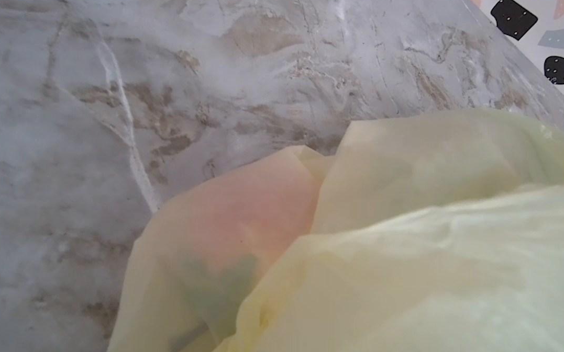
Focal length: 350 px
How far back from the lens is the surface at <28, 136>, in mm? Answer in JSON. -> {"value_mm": 133}
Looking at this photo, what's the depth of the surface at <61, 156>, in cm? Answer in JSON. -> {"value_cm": 13.7}
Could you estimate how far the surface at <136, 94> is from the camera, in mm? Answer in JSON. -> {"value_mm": 164}
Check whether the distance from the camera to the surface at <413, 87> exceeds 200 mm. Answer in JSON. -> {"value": true}
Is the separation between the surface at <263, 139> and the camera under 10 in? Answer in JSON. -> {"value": true}
